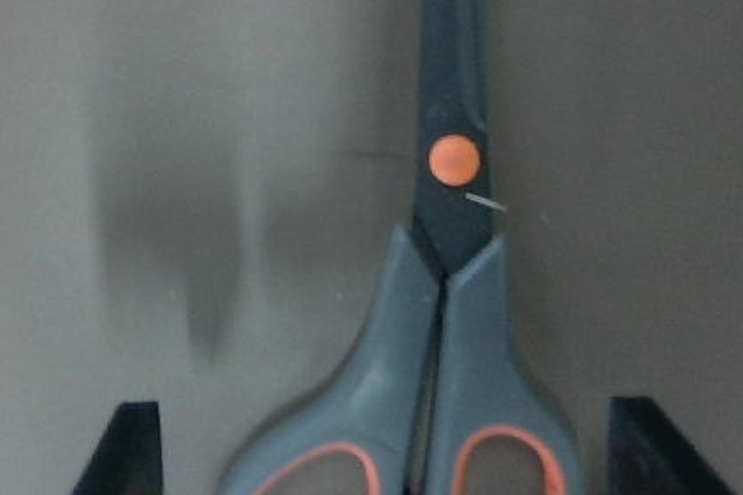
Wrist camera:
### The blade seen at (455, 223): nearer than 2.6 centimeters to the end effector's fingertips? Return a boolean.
False

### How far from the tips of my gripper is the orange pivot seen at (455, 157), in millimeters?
56 millimeters

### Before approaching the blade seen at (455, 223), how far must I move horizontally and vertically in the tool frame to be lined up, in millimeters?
17 millimeters right, 38 millimeters up

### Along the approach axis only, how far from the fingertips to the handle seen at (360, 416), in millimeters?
14 millimeters

